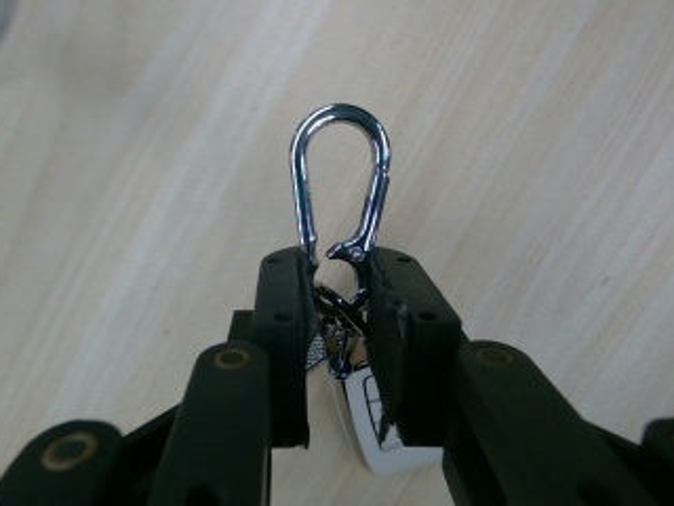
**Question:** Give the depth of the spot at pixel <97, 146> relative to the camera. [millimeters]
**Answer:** Roughly 160 mm from the viewpoint.

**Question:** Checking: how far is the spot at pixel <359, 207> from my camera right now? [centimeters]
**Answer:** About 16.4 cm.

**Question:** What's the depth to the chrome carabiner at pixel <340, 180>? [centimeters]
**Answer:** I'd estimate 16.4 cm.

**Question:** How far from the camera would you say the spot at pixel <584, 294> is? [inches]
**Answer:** I'd say 6.6 in.

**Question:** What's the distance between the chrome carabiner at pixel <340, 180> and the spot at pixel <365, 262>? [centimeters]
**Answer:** About 7.4 cm, straight-line.

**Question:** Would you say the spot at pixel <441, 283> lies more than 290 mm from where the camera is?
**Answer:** No.

